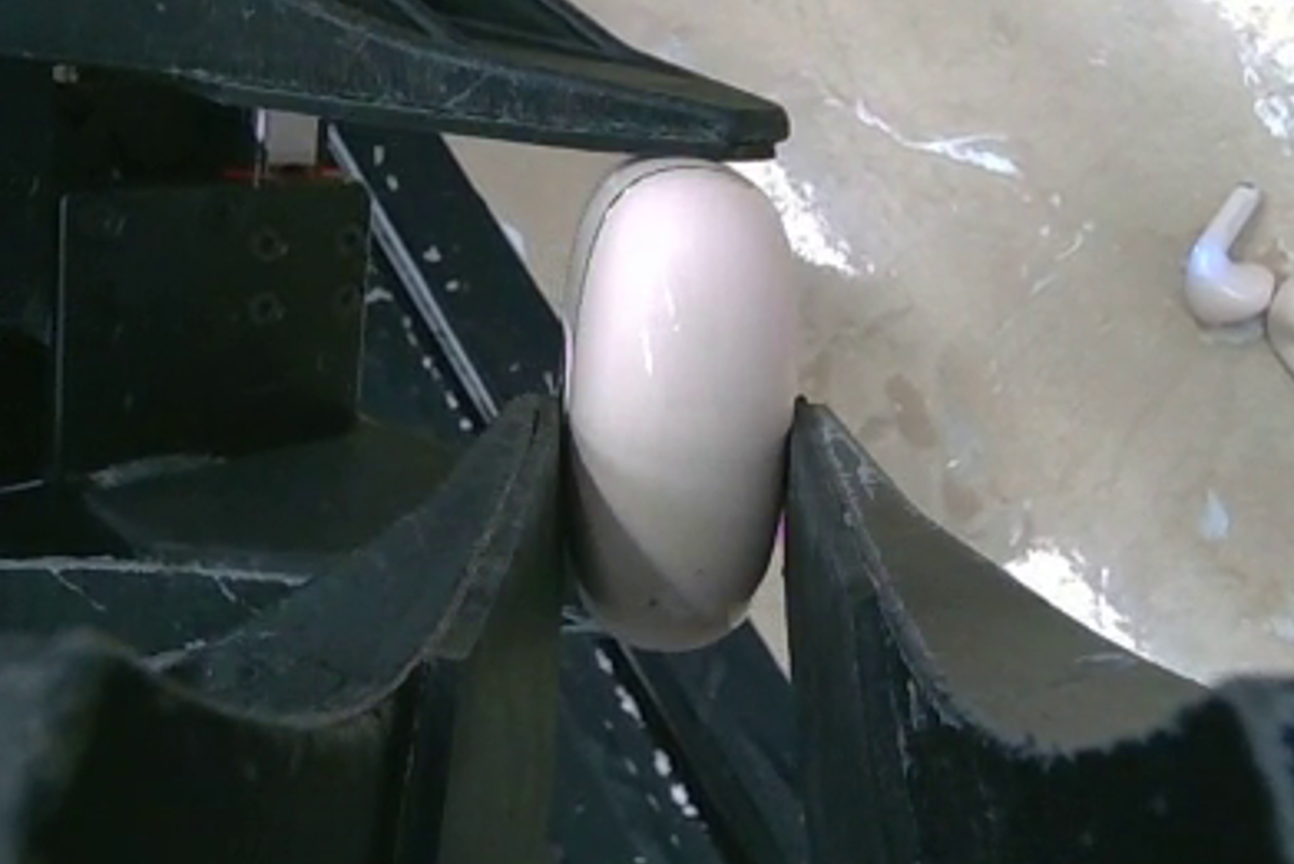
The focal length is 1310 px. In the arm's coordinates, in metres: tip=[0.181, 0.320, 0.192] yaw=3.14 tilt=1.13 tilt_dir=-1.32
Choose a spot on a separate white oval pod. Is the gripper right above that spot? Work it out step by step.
Separate white oval pod: at (683, 292)
Spot straight below the gripper: (1039, 474)
Offset right in the image: about 0.012 m (measured parallel to the ground, though from here the point appears left of the landing spot)
Offset up in the image: about 0.012 m
Image right, in the arm's axes = (cos(yaw), sin(yaw)) = (cos(3.14), sin(3.14)) = (-1.000, 0.002)
Image up, in the arm's axes = (-sin(yaw), cos(yaw)) = (-0.002, -1.000)
Move = offset right * image right + offset up * image up = 0.012 * (-1.000, 0.002) + 0.012 * (-0.002, -1.000) = (-0.012, -0.012) m
Target = tip + move = (0.181, 0.320) + (-0.012, -0.012) = (0.169, 0.308) m
Distance to move = sqrt((-0.012)^2 + (-0.012)^2) = 0.017 m
Lined up (within 0.02 m)? 0.017 < 0.02, so yes
